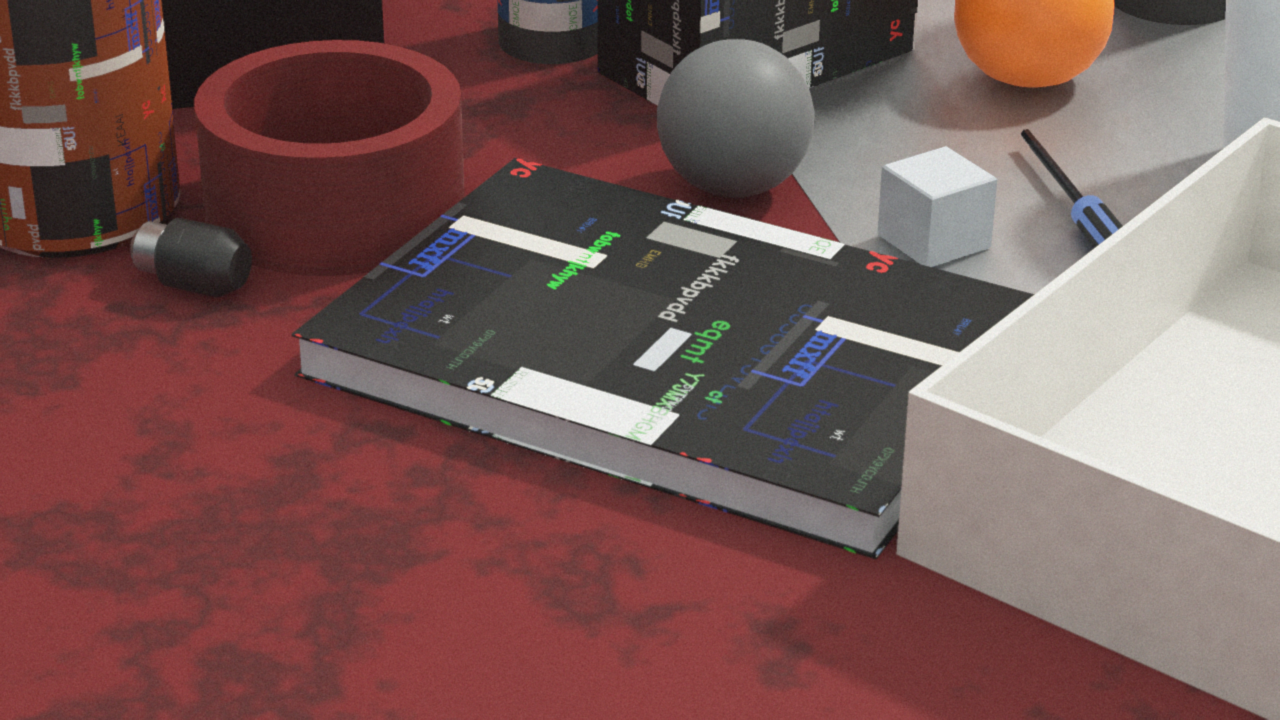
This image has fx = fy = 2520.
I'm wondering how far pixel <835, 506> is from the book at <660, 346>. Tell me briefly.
10.1cm

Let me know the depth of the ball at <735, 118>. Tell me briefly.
Approximately 92.1cm.

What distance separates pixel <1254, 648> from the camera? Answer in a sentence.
I'd estimate 69.6cm.

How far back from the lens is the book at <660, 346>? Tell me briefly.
83.7cm, roughly.

